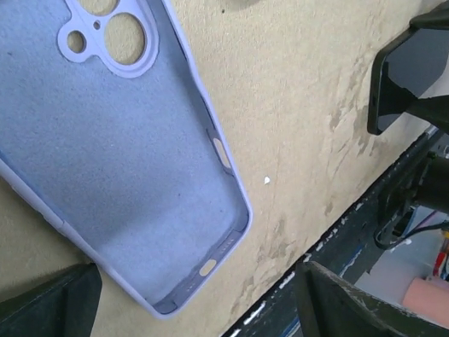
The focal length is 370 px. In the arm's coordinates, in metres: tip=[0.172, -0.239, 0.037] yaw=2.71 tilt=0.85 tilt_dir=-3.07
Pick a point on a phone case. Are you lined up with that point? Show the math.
Phone case: at (95, 130)
Spot straight below the gripper: (150, 240)
Offset right in the image ≈ -0.020 m
Offset up in the image ≈ 0.055 m
Image right, in the arm's axes = (cos(yaw), sin(yaw)) = (cos(2.71), sin(2.71)) = (-0.908, 0.418)
Image up, in the arm's axes = (-sin(yaw), cos(yaw)) = (-0.418, -0.908)
Move = offset right * image right + offset up * image up = -0.020 * (-0.908, 0.418) + 0.055 * (-0.418, -0.908) = (-0.005, -0.058) m
Target = tip + move = (0.172, -0.239) + (-0.005, -0.058) = (0.167, -0.297) m
Distance to move = sqrt((-0.005)^2 + (-0.058)^2) = 0.058 m
Lined up (within 0.02 m)? 0.058 >= 0.02, so no
